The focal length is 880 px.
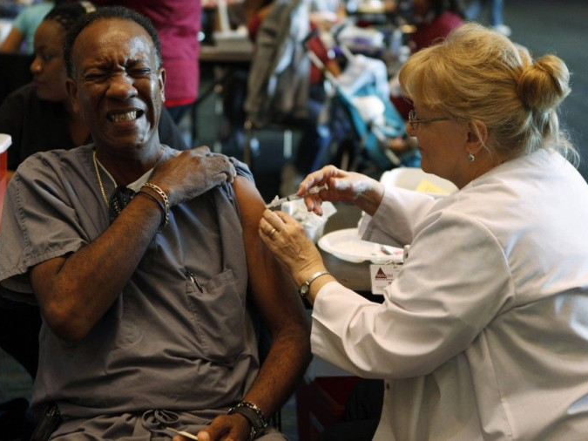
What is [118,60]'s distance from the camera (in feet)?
6.39

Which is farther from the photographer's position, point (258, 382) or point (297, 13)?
point (297, 13)

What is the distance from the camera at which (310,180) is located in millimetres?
2109

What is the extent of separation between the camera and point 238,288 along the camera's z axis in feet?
6.40

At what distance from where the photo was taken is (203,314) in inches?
74.4

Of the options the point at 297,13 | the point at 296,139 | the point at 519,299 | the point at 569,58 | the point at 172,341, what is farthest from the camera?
the point at 569,58

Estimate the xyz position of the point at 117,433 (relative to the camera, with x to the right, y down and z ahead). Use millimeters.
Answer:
(-355, 427, 1776)

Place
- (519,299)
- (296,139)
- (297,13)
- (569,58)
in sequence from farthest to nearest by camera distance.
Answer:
1. (569,58)
2. (296,139)
3. (297,13)
4. (519,299)

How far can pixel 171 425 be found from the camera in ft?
5.89

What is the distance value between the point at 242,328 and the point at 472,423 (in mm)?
557

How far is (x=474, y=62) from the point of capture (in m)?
1.65

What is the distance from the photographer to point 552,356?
1599 mm

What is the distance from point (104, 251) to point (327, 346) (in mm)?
482

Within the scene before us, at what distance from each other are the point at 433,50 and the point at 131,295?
0.80m

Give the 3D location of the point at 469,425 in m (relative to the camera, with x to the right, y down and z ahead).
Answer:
(0.32, 0.38, 1.63)

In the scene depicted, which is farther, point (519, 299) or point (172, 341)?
point (172, 341)

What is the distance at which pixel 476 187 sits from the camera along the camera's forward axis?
166 centimetres

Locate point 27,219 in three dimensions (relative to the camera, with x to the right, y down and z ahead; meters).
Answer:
(-0.56, 0.00, 1.85)

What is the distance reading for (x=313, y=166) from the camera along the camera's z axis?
5179 mm

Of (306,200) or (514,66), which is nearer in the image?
(514,66)

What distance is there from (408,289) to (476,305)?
129 mm

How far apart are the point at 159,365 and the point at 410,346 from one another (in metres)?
0.55

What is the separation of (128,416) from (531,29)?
11.2 meters
